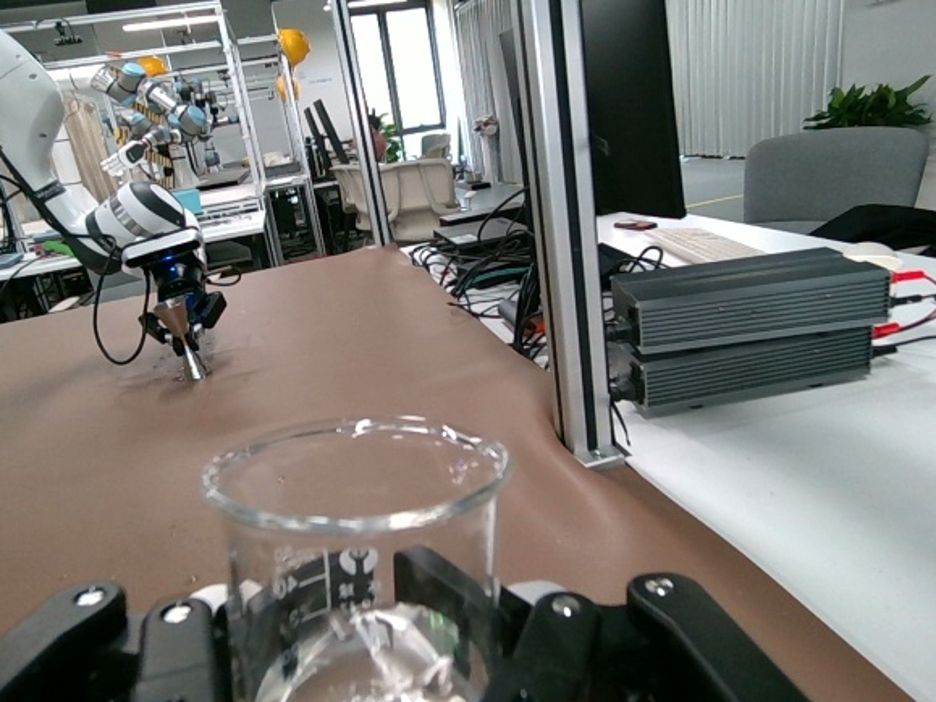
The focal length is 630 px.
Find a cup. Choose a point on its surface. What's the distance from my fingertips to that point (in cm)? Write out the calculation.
Where the fingertips would meet: pixel (389, 544), depth ≈ 16.4 cm
Cup: pixel (359, 523), depth ≈ 9.6 cm
Ahead = object depth − fingertip depth = 9.6 − 16.4 = -6.8 cm
Right of the fingertips ≈ 0.0 cm
Down from the fingertips ≈ -2.8 cm
Total distance = √(ahead² + right² + down²) = √((-6.8)² + 0.0² + (-2.8)²) = 7.4 cm
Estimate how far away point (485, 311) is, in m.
1.04
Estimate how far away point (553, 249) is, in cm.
50.3
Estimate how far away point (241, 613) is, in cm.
10.2
